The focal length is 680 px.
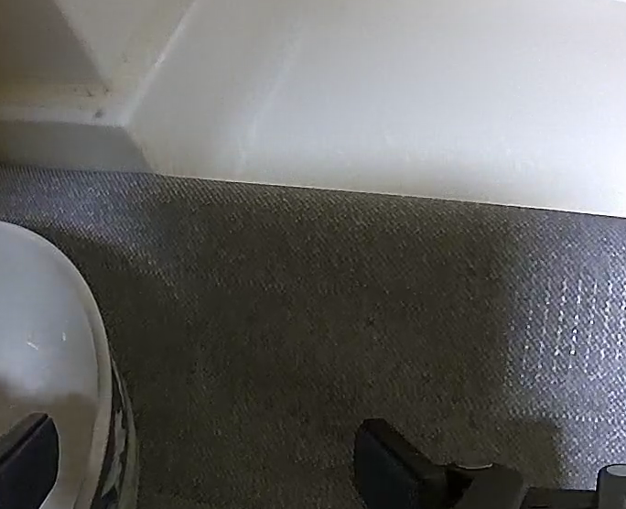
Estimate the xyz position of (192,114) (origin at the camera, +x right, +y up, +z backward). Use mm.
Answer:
(-41, 48, -228)

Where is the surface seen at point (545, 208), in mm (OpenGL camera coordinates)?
(68, 13, -190)

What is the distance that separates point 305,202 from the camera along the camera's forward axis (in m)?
0.196

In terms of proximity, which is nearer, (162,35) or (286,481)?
(286,481)

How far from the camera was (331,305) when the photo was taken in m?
0.190

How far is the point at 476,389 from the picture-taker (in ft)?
0.573

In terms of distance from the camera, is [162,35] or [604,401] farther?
[162,35]

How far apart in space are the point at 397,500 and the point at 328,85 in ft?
0.606

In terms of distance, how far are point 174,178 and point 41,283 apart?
6.8 cm

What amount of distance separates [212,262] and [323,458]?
6.5 centimetres

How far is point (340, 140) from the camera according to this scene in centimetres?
24.1

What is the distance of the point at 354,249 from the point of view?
194 millimetres

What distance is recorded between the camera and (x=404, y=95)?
0.806ft

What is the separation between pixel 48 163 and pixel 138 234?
5.7 centimetres

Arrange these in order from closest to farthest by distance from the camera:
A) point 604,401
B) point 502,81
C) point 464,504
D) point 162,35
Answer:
point 464,504, point 604,401, point 162,35, point 502,81

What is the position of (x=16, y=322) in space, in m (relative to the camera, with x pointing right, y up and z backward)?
(-0.072, -0.017, -0.155)

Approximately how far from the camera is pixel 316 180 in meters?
0.232

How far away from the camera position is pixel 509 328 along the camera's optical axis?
0.180 meters

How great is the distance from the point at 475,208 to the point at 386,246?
0.095 feet

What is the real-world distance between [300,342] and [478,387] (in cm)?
5.1

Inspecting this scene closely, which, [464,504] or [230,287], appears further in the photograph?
[230,287]

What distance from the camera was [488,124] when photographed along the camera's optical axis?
0.229m

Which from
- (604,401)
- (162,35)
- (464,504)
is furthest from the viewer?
(162,35)
